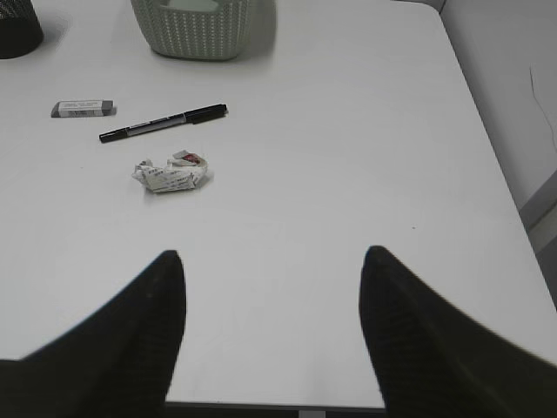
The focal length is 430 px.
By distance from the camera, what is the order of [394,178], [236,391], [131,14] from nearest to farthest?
[236,391] → [394,178] → [131,14]

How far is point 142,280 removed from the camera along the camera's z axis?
0.322 feet

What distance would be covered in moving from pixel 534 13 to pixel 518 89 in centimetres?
8.1

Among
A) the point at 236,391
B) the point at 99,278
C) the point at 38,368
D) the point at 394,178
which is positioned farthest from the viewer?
the point at 394,178

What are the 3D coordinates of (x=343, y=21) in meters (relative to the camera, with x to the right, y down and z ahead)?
(0.092, -0.249, 0.622)

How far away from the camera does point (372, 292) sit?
4.27 inches

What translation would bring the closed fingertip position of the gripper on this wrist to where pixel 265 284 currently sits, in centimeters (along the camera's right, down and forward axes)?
(-1.1, 5.2, 24.1)

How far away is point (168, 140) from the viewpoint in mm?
453

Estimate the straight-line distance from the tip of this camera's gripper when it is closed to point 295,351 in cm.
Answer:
23.2

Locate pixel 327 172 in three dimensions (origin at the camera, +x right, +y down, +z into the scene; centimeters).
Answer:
(5.0, -2.1, 44.4)

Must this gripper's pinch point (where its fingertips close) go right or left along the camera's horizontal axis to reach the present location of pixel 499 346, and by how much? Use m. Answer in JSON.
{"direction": "right", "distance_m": 0.039}

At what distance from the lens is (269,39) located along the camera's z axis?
1.903ft

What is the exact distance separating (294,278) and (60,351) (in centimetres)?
30.3

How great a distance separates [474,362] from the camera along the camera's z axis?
68 millimetres

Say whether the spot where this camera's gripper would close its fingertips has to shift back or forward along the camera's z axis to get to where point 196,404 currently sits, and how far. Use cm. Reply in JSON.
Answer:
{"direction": "forward", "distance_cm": 18.4}

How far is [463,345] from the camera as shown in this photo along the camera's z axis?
0.242 ft

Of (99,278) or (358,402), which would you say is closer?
(358,402)

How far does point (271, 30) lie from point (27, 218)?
1.271 ft

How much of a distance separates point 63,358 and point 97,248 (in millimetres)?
324

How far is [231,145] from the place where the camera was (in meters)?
0.456

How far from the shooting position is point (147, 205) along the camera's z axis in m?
0.401

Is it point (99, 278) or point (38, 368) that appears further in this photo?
point (99, 278)

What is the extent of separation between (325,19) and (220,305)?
45.3 cm

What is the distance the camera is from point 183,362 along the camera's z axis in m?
0.320

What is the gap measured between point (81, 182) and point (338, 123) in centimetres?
27.9

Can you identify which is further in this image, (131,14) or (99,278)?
(131,14)

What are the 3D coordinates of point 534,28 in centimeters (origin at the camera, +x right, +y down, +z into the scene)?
(27.6, -17.9, 46.7)
